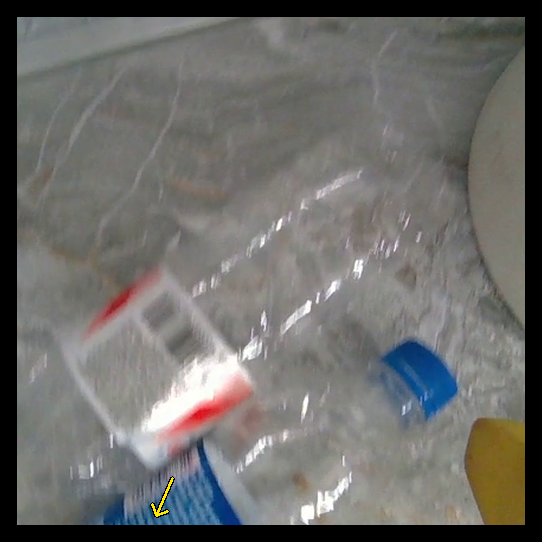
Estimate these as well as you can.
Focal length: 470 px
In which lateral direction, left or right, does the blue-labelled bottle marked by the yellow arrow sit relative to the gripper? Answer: left
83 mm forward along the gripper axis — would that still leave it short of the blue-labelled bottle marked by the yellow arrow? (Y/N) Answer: N
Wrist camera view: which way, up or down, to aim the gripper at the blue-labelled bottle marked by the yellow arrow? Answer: down
